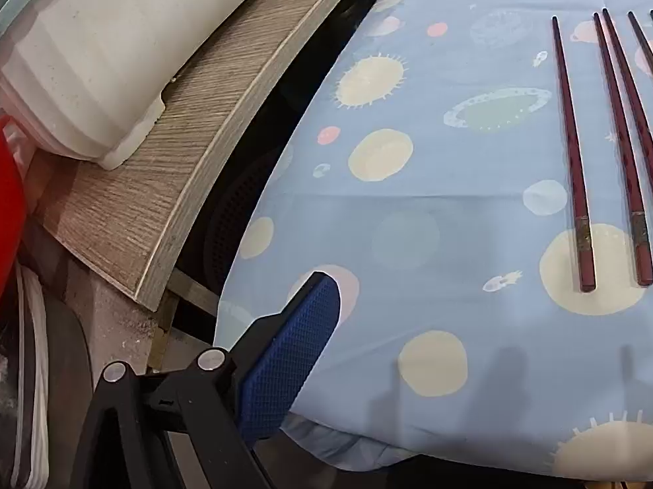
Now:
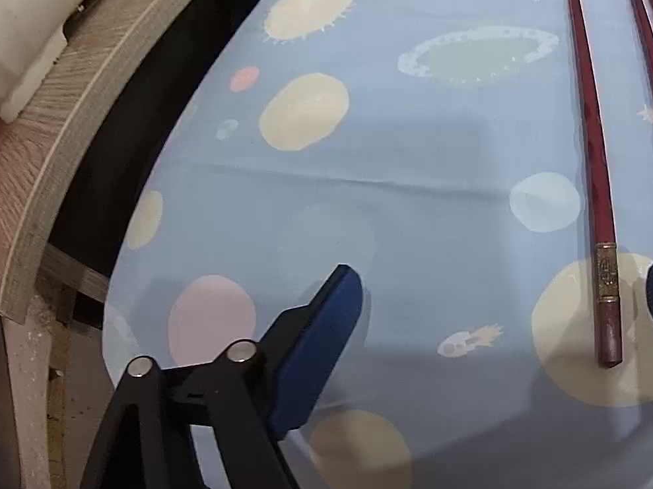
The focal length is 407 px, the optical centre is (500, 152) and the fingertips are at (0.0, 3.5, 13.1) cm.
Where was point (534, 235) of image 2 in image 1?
[539, 217]
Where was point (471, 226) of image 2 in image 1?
[499, 215]
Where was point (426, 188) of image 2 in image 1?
[469, 196]
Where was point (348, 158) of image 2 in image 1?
[416, 182]
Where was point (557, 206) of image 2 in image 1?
[553, 199]
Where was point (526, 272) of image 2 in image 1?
[533, 239]
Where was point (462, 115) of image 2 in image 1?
[490, 149]
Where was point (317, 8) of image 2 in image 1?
[376, 81]
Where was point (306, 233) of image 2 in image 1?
[389, 233]
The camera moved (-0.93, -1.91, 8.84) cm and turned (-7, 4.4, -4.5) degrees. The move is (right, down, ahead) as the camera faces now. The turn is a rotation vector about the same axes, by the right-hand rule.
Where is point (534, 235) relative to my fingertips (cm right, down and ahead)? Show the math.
In image 1: (539, 217)
Lens distortion: small
Without the rotation = (539, 217) rotated by (7, -4.4, 4.5) degrees = (504, 168)
Disparity in y = 168 - 235 = -67 px
Pixels from centre = 168 - 152 = 16 px
Depth = (focal length × move down - pixels from centre × move ahead) / disparity = (407 × (-1.91) - 16 × 8.84) / (-67) = (-777.37 - 141.44) / (-67) = -918.81 / (-67) = 13.7 cm
Right of the camera = (x - centre x) × depth / focal length = (534 - 500) × 13.7 / 407 = 1.1 cm
Down from the camera = (y - centre y) × depth / focal length = (235 - 152) × 13.7 / 407 = 2.8 cm
From the fingertips = (right, down, depth) - fingertips = (1.1, 2.8, 13.7) - (0.0, 3.5, 13.1) = (1.1, -0.7, 0.6) cm
If I closed now, would that point be between the fingertips? maybe
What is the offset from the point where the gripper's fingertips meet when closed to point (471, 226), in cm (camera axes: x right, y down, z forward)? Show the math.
In image 1: (499, 215)
Lens distortion: small
Without the rotation = (499, 215) rotated by (7, -4.4, 4.5) degrees = (465, 163)
Disparity in y = 163 - 226 = -63 px
Pixels from centre = 163 - 152 = 11 px
Depth = (focal length × move down - pixels from centre × move ahead) / disparity = (407 × (-1.91) - 11 × 8.84) / (-63) = (-777.37 - 97.24) / (-63) = -874.61 / (-63) = 13.9 cm
Right of the camera = (x - centre x) × depth / focal length = (471 - 500) × 13.9 / 407 = -1.0 cm
Down from the camera = (y - centre y) × depth / focal length = (226 - 152) × 13.9 / 407 = 2.5 cm
From the fingertips = (right, down, depth) - fingertips = (-1.0, 2.5, 13.9) - (0.0, 3.5, 13.1) = (-1.0, -1.0, 0.8) cm
If I closed now, would that point be between the fingertips? maybe
